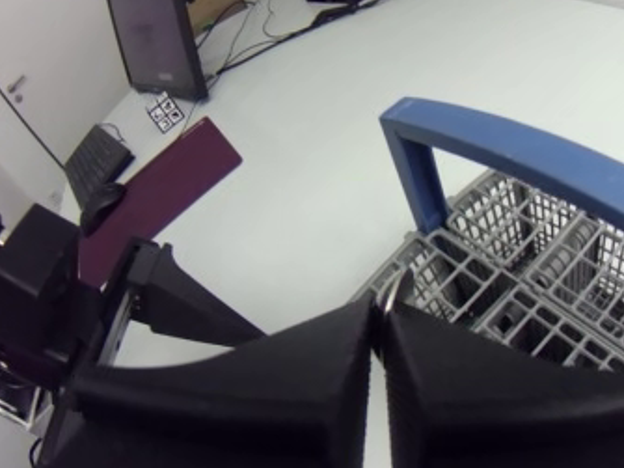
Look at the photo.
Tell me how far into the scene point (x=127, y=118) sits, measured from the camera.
1.103 m.

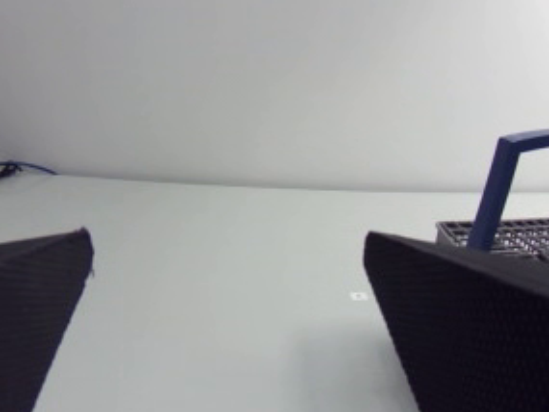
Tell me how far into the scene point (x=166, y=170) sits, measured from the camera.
0.801 m.

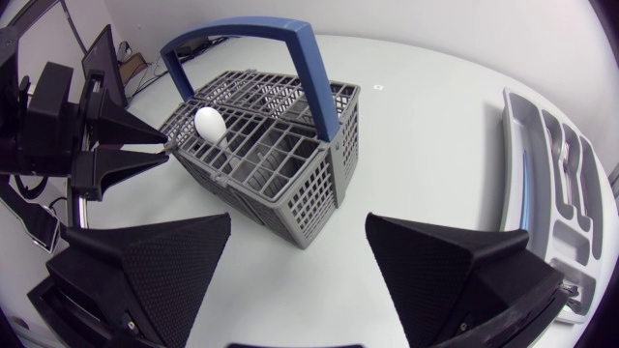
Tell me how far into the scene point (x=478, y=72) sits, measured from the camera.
0.381 m.

